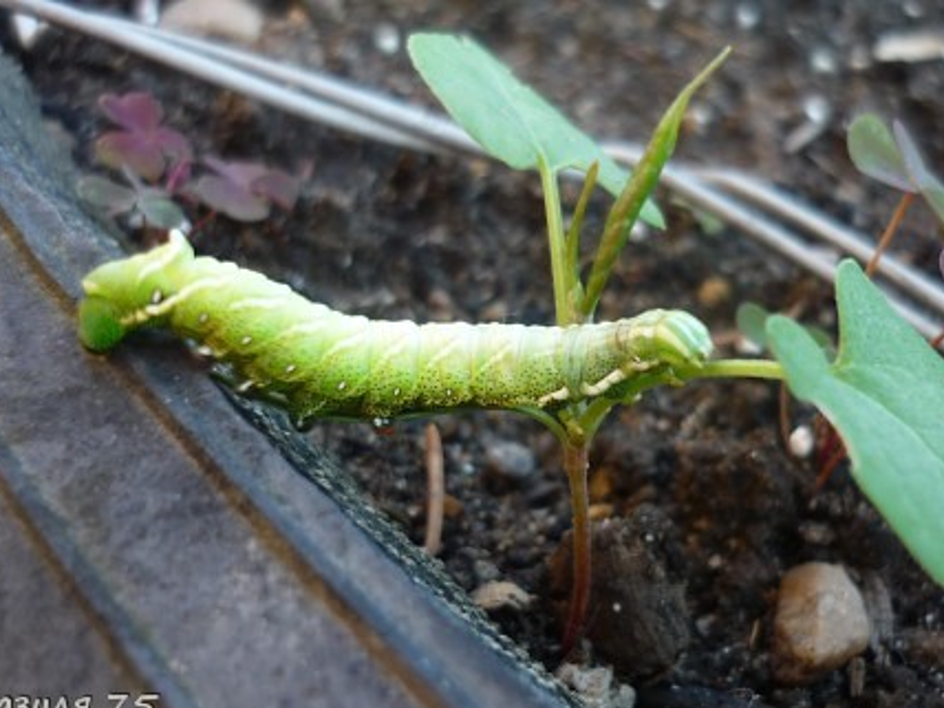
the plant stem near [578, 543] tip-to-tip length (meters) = 0.024
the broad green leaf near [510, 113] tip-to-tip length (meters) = 0.038
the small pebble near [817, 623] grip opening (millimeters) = 12
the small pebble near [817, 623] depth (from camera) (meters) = 0.217
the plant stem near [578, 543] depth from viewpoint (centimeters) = 20.0
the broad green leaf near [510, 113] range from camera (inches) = 8.3
